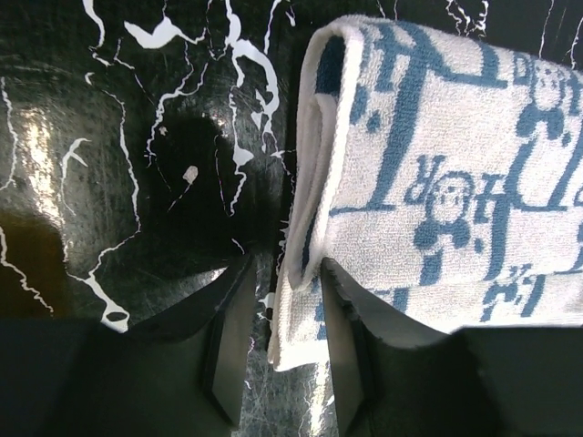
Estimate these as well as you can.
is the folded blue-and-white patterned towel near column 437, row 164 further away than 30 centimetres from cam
No.
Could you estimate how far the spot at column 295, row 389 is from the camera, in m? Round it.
0.20 metres.
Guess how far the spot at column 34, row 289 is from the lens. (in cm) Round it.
13 centimetres.
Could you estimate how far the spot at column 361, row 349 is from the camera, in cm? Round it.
7 centimetres.
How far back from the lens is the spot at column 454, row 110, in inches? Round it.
5 inches.
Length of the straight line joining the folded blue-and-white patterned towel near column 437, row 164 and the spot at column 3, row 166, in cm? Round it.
16 centimetres.
